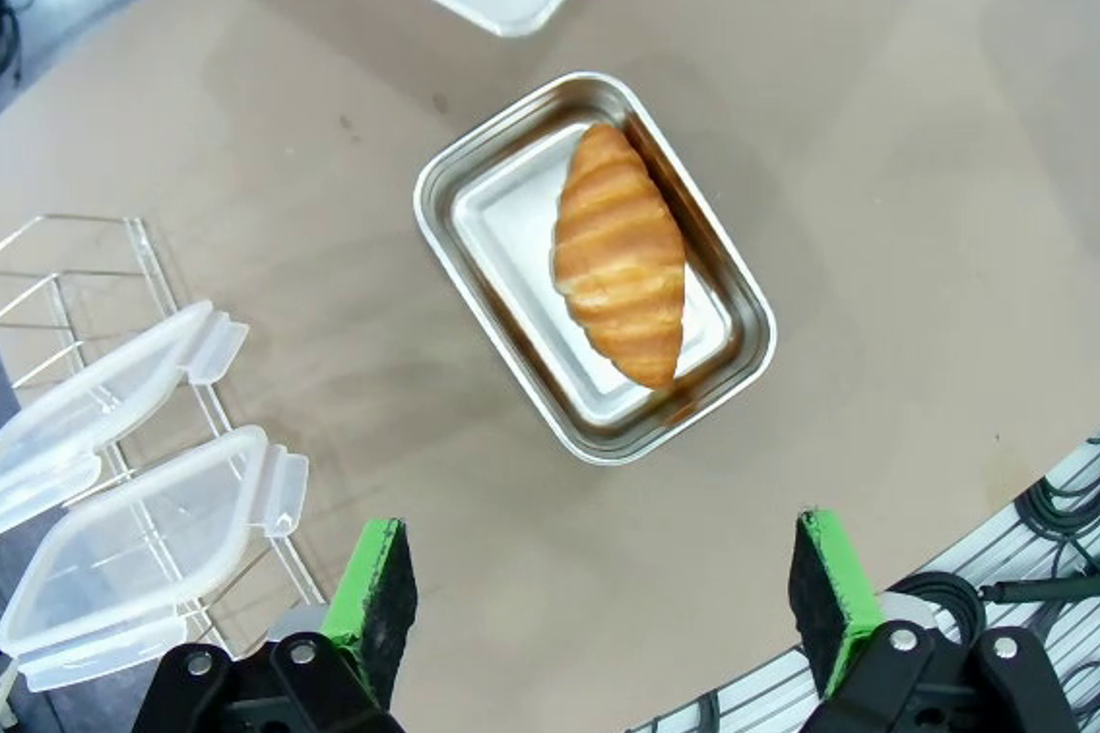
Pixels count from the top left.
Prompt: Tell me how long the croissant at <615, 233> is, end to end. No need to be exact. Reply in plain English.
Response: The longest side of the croissant at <615, 233> is approximately 0.13 meters.

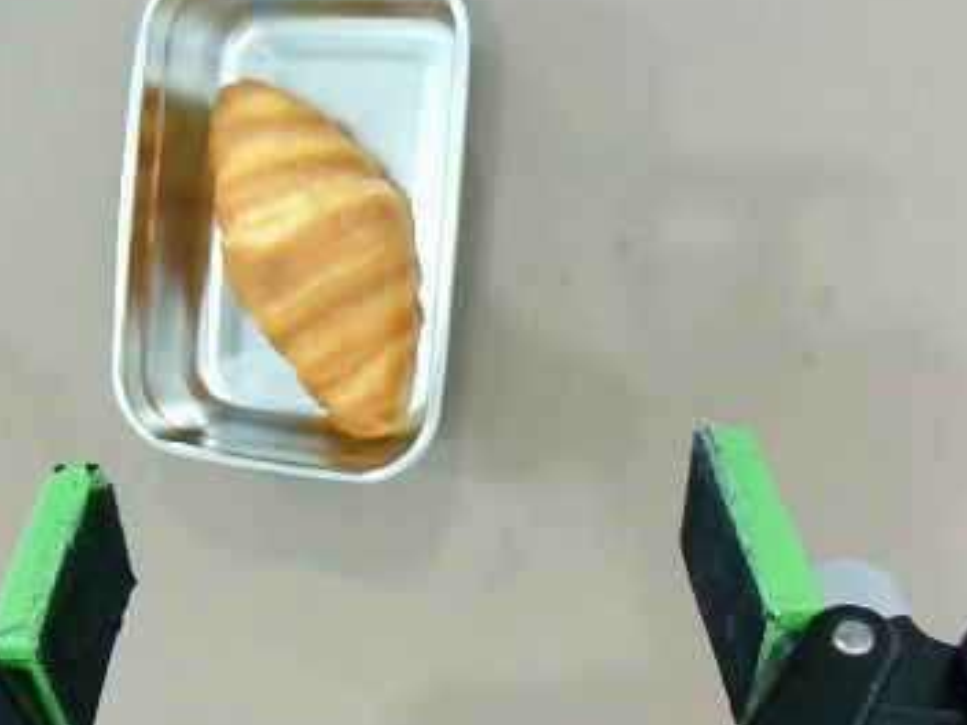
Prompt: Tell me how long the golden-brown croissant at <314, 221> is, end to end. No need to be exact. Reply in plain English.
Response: The longest side of the golden-brown croissant at <314, 221> is approximately 0.12 meters.

